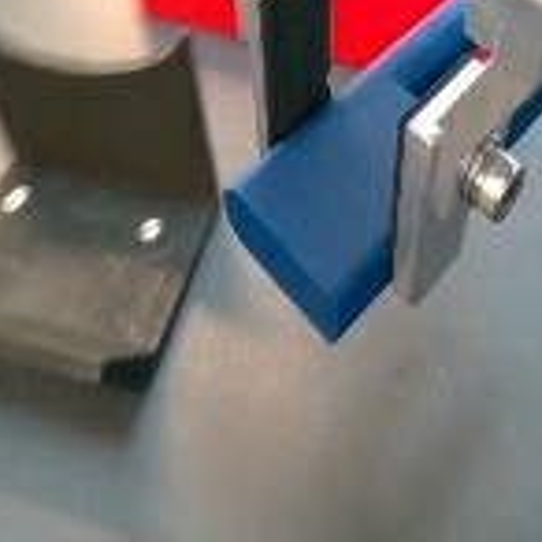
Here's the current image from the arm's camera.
In terms of depth, which comes first from the camera: pixel (276,413) or pixel (458,161)?
pixel (458,161)
In terms of depth, which comes first from the camera: pixel (64,202) or pixel (335,306)?
pixel (335,306)
In terms of depth, which comes first from the camera: pixel (239,302) or pixel (439,128)?
pixel (439,128)
Along the viewing direction, how far away is pixel (425,332)? Report lengths in cm.
24.5 cm
Checking: how far is pixel (335,306) from pixel (439,128)? Report lengths in cm.
3.6 cm
